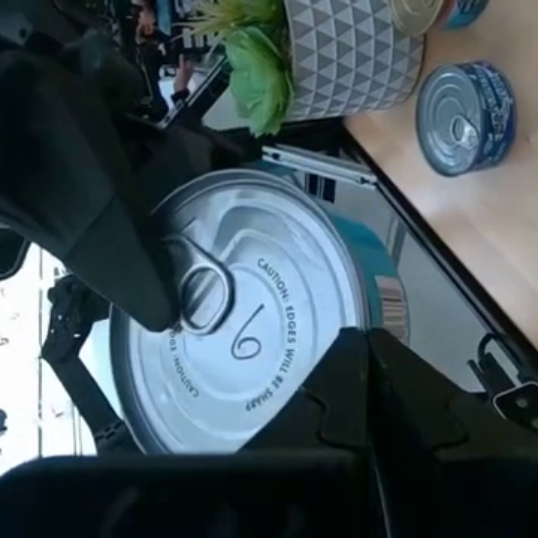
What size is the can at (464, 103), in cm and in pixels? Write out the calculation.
Actual size ≈ 7.7 cm
Edges: (460, 65), (472, 170)
Size in pixels = √((472 - 460)² + (170 - 65)²) = 106 px
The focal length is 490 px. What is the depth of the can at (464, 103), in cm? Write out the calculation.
Distance = focal length × actual size / size in pixels = 490 × 7.7 / 106 = 35.6 cm
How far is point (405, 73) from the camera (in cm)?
44.0
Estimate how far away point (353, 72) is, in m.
0.418
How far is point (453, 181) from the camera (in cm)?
44.6
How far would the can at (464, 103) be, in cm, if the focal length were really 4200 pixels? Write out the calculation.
Distance = focal length × actual size / size in pixels = 4200 × 7.7 / 106 = 305.1 cm
